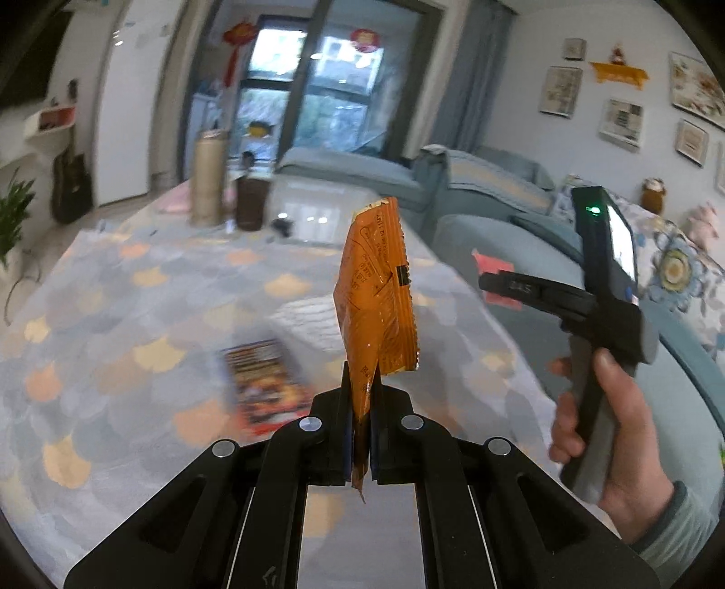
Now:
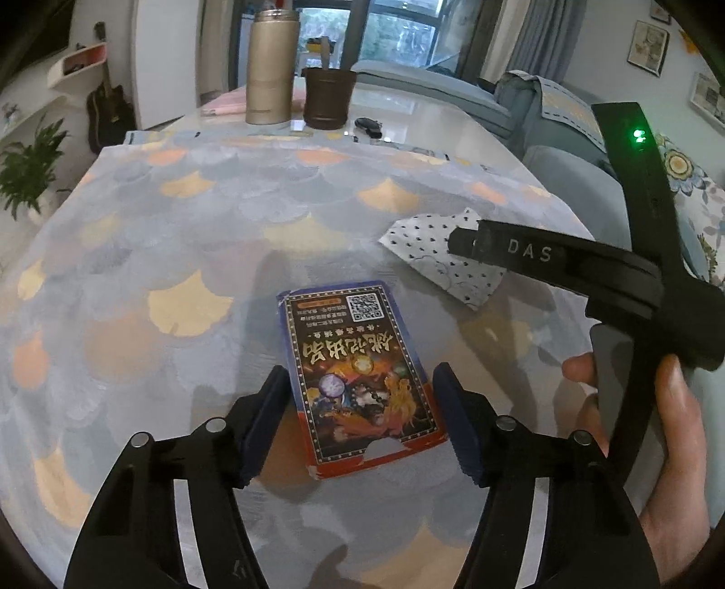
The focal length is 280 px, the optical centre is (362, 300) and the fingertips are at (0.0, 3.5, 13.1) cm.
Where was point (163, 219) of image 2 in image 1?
[138, 300]
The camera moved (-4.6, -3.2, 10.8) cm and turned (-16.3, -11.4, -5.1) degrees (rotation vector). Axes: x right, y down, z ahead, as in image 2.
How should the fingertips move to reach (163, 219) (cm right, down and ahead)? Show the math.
Same point in image 1: (138, 300)
Lens distortion: too large to triangulate
Depth: about 17.8 cm
Right of the camera: about -16.2 cm
Down from the camera: about -6.6 cm
From the fingertips = (right, down, depth) - fingertips = (-16.2, -6.6, 17.8) - (0.0, 3.5, 13.1) = (-16.2, -10.1, 4.7) cm
Between the fingers? no
